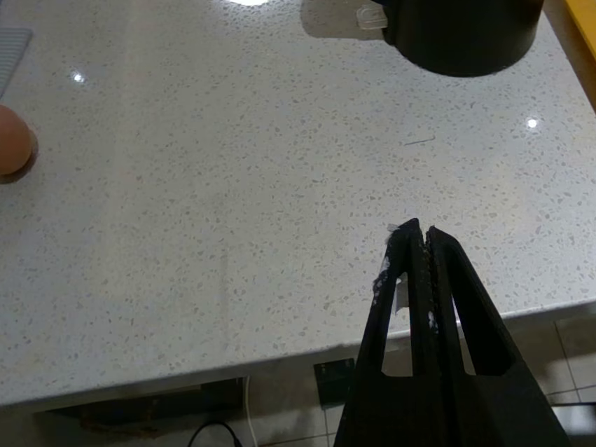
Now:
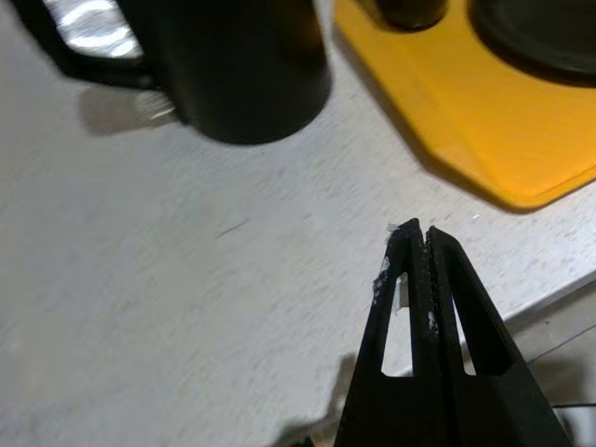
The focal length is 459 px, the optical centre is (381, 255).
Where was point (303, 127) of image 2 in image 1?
[499, 71]
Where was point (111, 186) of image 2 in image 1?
[318, 80]
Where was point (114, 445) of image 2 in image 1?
[288, 290]
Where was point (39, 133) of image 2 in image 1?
[263, 22]
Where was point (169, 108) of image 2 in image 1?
[383, 25]
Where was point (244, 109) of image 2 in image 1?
[458, 38]
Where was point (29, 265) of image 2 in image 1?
[239, 128]
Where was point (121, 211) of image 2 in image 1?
[323, 103]
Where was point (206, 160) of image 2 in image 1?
[405, 79]
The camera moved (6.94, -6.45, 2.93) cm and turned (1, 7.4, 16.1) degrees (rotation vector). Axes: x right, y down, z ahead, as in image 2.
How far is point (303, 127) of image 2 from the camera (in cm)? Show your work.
Match in image 1: (499, 71)
Lens distortion: small
Without the rotation = (499, 71) rotated by (-1, -7.4, -16.1) degrees = (385, 67)
Disparity in x = 385 - 303 = 82 px
Pixels from centre = 385 - 381 = 4 px
Depth = (focal length * move right - pixels from centre * move ahead) / disparity = (459 * 6.94 - 4 * 2.93) / 82 = (3185.46 - 11.72) / 82 = 3173.74 / 82 = 38.7 cm
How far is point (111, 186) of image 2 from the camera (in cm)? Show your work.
Match in image 1: (318, 80)
Lens distortion: small
Without the rotation = (318, 80) rotated by (-1, -7.4, -16.1) degrees = (211, 117)
Disparity in x = 211 - 111 = 100 px
Pixels from centre = 211 - 381 = -170 px
Depth = (focal length * move right - pixels from centre * move ahead) / disparity = (459 * 6.94 - (-170) * 2.93) / 100 = (3185.46 - (-498.1)) / 100 = 3683.56 / 100 = 36.8 cm
